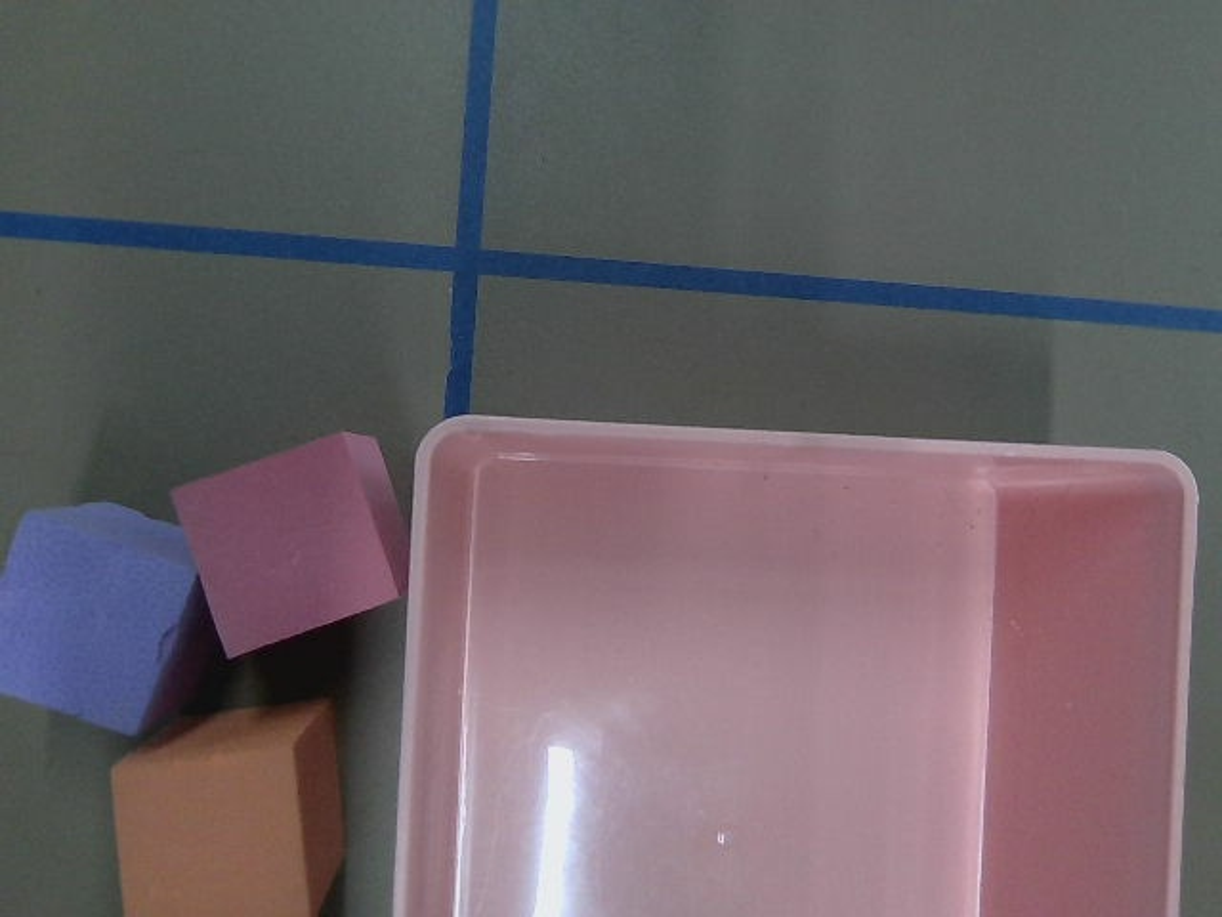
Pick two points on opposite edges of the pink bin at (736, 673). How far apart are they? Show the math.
Physical size ~ 24.9 cm
Opposite edges: (407, 665), (1184, 702)
Size in the image = sqrt((1184 - 407)**2 + (702 - 665)**2) = 778 px
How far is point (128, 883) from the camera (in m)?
0.295
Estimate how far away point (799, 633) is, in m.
0.372
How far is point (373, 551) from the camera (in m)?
0.301
